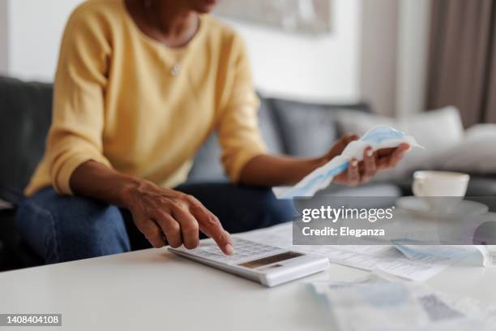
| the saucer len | 6 inches. |
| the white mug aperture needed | 3 inches. |
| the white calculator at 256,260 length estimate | 8 inches. |
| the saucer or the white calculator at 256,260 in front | The white calculator. |
